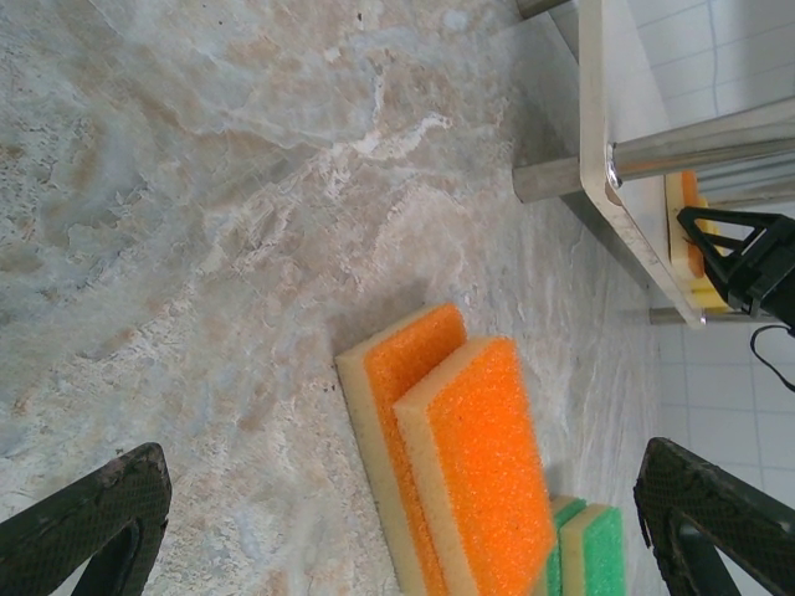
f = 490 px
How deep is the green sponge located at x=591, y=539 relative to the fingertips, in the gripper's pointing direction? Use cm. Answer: Roughly 13.0 cm ahead of the tips.
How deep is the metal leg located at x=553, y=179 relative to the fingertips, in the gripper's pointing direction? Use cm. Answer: Roughly 25.9 cm ahead of the tips.
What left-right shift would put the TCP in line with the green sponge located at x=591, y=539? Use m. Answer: Just about 0.121 m right.
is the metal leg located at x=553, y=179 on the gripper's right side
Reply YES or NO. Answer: YES
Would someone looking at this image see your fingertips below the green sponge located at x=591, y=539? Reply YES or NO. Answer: NO.
